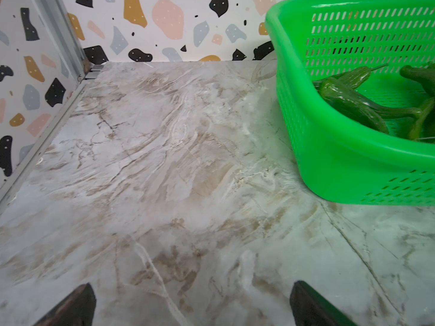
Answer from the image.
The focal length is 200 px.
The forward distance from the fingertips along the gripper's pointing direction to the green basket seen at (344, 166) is 7.4cm.
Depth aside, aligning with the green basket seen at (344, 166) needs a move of 11.2cm right and 2.8cm up.
